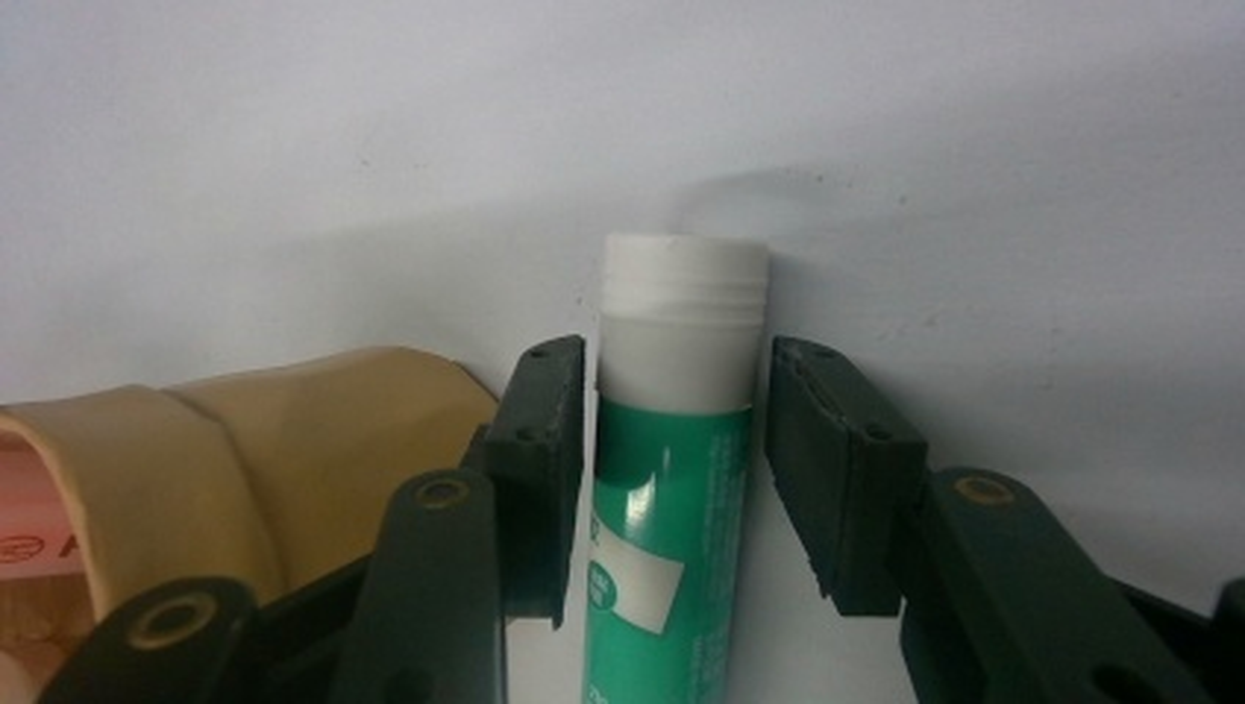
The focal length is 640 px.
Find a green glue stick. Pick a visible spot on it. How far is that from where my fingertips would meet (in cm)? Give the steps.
Where the fingertips would meet: at (671, 388), depth ≈ 11.2 cm
Green glue stick: at (685, 283), depth ≈ 7.9 cm
Forward = object depth − fingertip depth = 7.9 − 11.2 = -3.3 cm
Right of the fingertips ≈ -0.1 cm
Down from the fingertips ≈ -1.5 cm
Total distance = √(forward² + right² + down²) = √((-3.3)² + (-0.1)² + (-1.5)²) = 3.6 cm
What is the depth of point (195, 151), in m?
0.200
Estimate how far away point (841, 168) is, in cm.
9.8
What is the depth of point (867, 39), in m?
0.093
